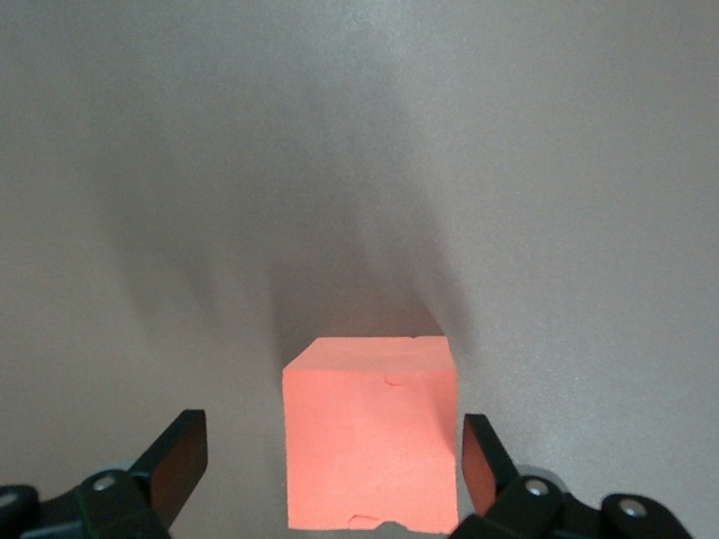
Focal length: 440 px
With respect to the gripper tips, the lateral displacement of the block near (372, 431) is 1.4 cm to the right.
Aiming the end effector at the block near (372, 431) requires, in the camera image, a move up.
